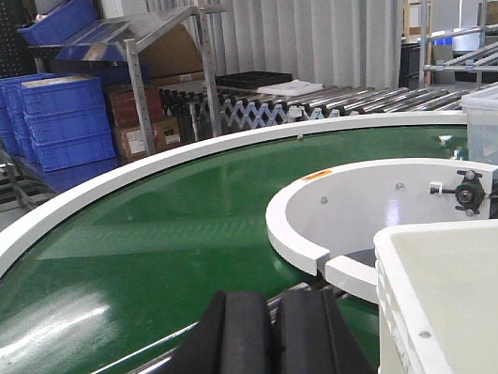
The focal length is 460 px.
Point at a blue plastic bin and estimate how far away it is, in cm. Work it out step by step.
Position in the image: (66, 154)
Opposite edges: (72, 140), (75, 164)
Span in pixels = sqrt((75 - 72)^2 + (164 - 140)^2) = 24 px
True span ≈ 15.6 cm
Depth = focal length * true span / span in pixels = 460 * 15.6 / 24 = 299.0 cm
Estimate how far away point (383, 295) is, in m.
0.38
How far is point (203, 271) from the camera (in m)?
0.83
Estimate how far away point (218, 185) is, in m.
1.25
